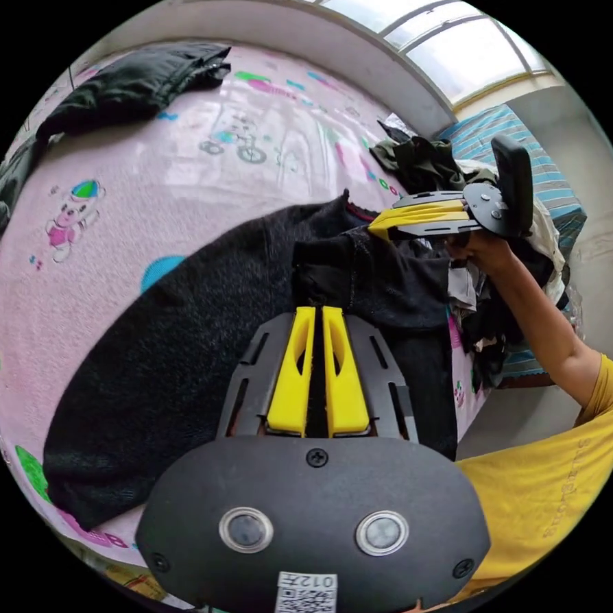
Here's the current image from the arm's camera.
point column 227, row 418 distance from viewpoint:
62 mm
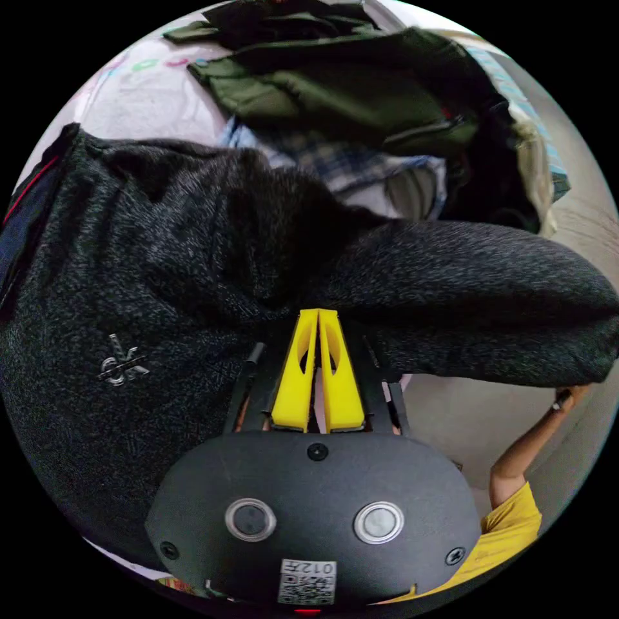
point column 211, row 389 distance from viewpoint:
136 mm
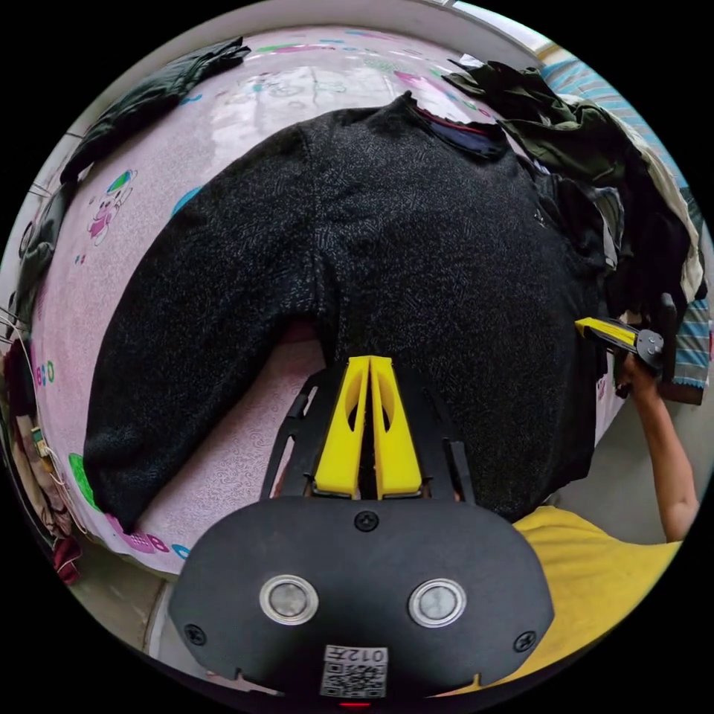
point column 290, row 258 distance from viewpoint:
157 mm
